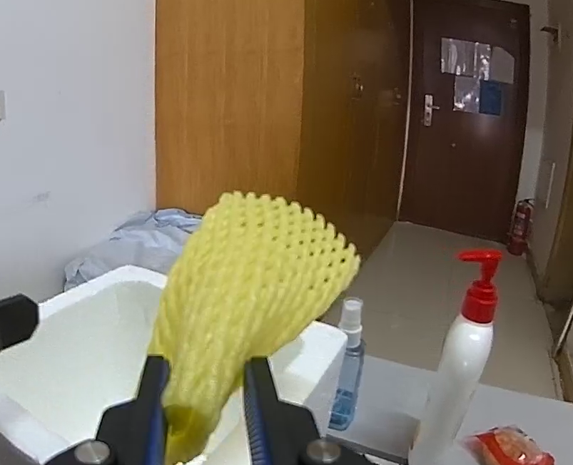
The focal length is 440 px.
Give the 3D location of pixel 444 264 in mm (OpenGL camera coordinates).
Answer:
(1115, -207, -2930)

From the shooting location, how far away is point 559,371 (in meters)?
1.71

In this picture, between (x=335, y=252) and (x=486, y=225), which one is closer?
(x=335, y=252)

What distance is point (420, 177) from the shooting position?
3.69m

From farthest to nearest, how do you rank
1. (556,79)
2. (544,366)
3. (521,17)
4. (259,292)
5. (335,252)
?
(521,17) → (556,79) → (544,366) → (335,252) → (259,292)

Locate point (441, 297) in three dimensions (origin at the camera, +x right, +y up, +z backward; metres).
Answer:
(0.915, -0.364, -2.428)

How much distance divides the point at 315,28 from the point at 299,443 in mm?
1464

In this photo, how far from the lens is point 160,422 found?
0.09 m

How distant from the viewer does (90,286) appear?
281 mm

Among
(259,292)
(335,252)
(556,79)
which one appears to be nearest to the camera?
(259,292)

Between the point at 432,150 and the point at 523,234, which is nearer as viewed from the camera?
the point at 523,234

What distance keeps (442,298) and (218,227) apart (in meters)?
2.49

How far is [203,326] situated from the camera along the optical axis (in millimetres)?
113

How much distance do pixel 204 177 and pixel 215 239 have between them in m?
1.45

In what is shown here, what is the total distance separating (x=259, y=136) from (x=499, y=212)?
2816 mm

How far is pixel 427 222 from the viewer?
3753 mm

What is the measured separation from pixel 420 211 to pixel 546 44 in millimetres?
1892

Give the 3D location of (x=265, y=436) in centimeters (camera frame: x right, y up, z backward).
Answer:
(-0.3, -4.2, -8.4)

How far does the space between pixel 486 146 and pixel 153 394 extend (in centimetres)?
379.8

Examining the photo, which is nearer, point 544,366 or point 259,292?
point 259,292

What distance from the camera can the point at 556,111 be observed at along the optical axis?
8.826ft

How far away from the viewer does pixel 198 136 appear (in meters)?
1.53

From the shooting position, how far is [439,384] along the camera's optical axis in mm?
315
